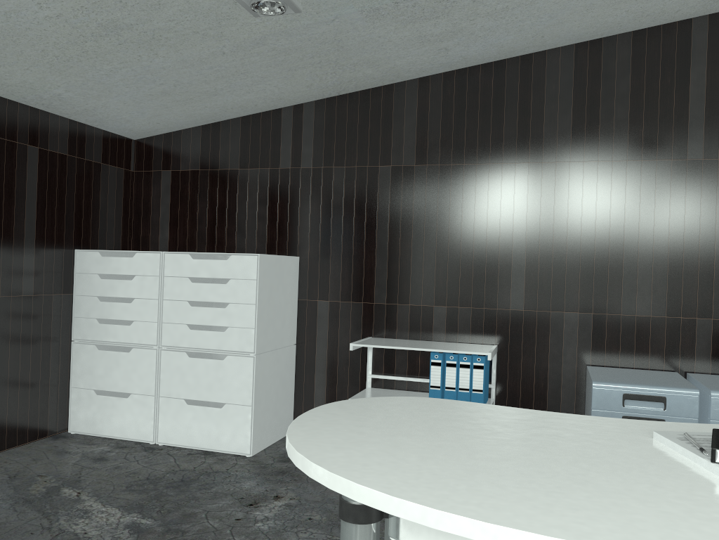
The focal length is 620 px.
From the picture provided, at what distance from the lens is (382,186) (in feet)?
13.0

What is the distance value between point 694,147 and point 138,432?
143 inches

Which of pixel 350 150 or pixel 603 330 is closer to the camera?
pixel 603 330

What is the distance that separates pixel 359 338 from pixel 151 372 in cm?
130

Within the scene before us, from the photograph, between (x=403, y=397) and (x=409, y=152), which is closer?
(x=403, y=397)

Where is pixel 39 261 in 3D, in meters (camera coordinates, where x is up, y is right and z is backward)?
(0.05, -1.91, -3.73)

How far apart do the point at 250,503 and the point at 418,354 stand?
143cm

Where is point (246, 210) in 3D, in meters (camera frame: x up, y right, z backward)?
(0.40, -0.77, -4.25)

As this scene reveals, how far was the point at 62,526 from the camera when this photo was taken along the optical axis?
2.59m

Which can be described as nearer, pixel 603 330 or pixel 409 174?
pixel 603 330

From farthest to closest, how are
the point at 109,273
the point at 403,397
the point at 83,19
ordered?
the point at 109,273, the point at 83,19, the point at 403,397

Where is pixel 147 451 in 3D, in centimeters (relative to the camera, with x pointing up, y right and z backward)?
(-106, -124, -364)

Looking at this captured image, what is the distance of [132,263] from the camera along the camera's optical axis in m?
3.81

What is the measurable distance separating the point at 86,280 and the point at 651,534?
3711 millimetres

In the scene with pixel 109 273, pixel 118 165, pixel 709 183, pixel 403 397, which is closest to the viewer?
pixel 403 397

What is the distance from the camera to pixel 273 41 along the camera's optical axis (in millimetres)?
3166

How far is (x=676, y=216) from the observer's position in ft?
11.3

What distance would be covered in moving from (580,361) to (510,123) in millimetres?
1467

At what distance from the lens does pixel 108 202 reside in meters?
4.28

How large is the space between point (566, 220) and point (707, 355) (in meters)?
1.05

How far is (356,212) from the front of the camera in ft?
13.2

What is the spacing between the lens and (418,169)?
391 centimetres

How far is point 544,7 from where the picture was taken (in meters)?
3.14
